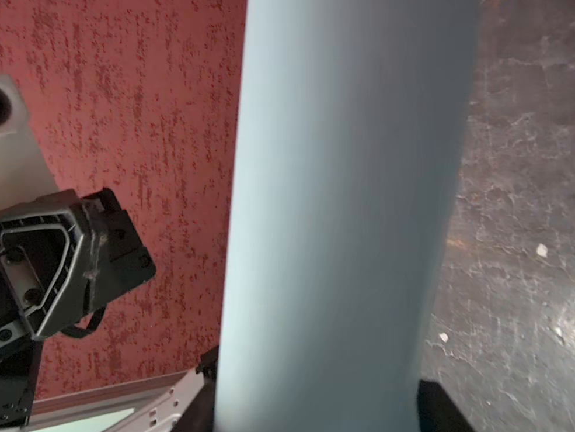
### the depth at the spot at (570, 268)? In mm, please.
216

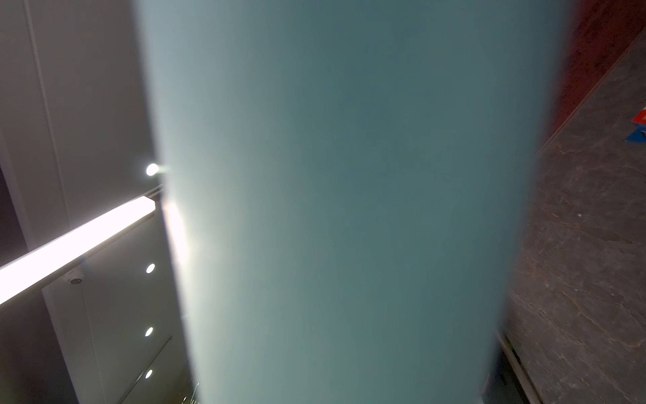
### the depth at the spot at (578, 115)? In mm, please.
449

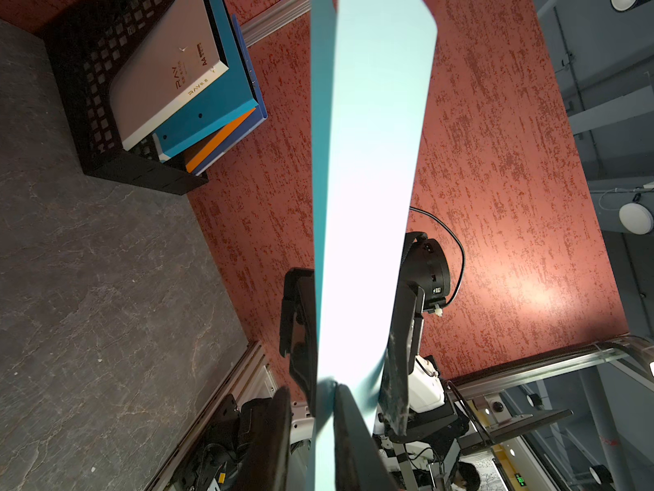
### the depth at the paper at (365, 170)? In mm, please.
69

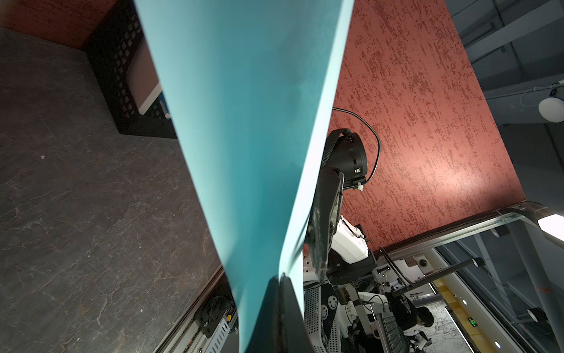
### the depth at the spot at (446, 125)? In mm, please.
638

